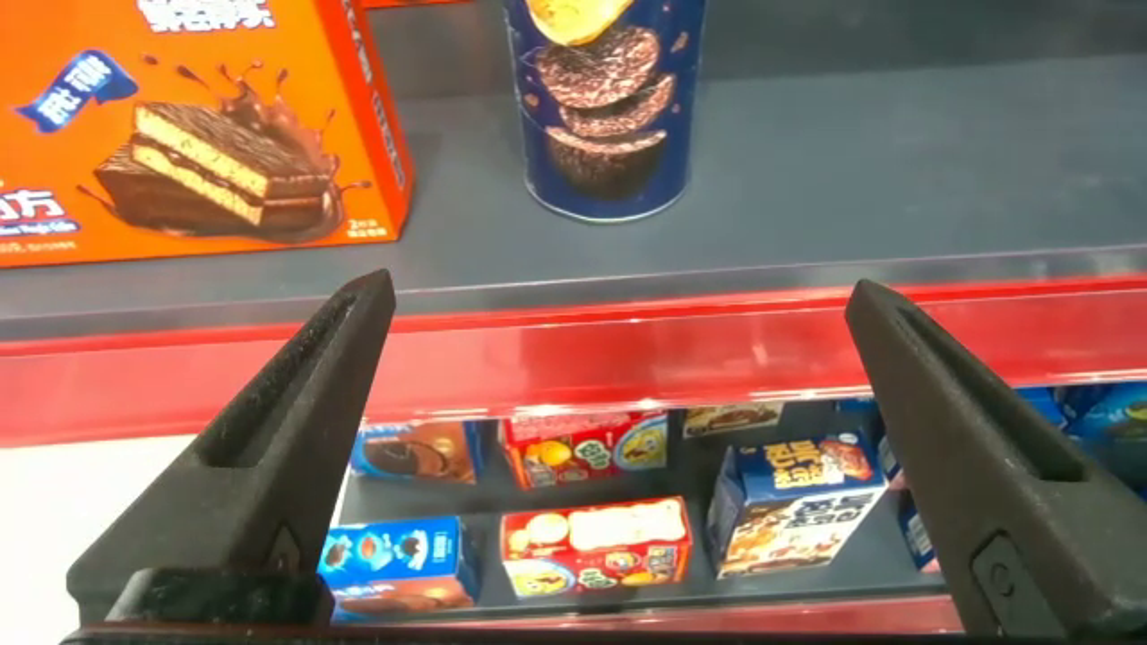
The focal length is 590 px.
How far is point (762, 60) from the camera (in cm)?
29.7
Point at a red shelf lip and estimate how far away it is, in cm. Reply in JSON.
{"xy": [730, 348], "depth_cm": 20.9}
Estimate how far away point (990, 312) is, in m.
0.205
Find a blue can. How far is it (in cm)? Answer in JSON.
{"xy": [606, 65], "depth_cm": 18.4}
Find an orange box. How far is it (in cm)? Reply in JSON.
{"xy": [201, 131], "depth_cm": 19.1}
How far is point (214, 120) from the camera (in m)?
0.189
